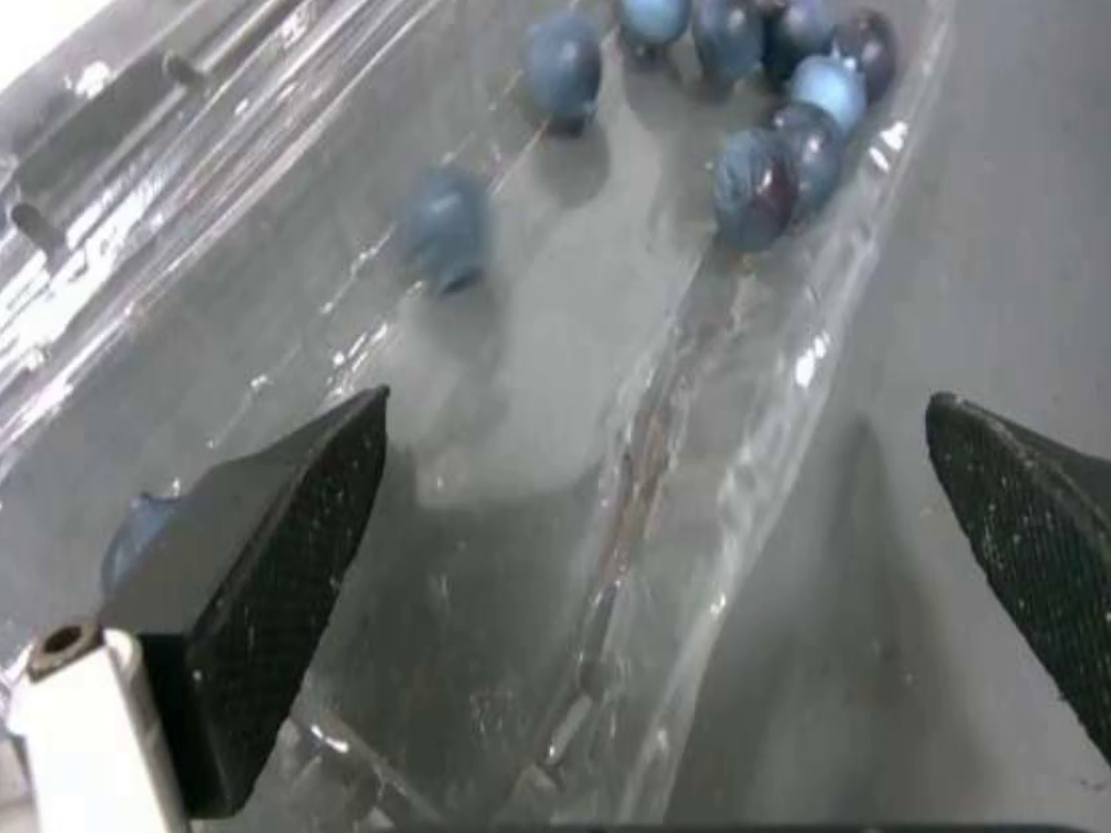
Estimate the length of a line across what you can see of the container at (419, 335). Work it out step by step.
Physical span ≈ 16.6 cm
Edge pixels: (75, 193), (791, 490)
Span in the image = √((791 − 75)² + (490 − 193)²) = 775 px
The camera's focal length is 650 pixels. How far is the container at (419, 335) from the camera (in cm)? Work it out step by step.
Depth = focal length × physical span / span in the image = 650 × 16.6 / 775 = 13.9 cm
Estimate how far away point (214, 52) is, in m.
0.167
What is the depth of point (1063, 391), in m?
0.147
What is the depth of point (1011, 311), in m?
0.156
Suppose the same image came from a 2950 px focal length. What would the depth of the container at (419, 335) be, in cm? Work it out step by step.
Depth = focal length × physical span / span in the image = 2950 × 16.6 / 775 = 63.2 cm
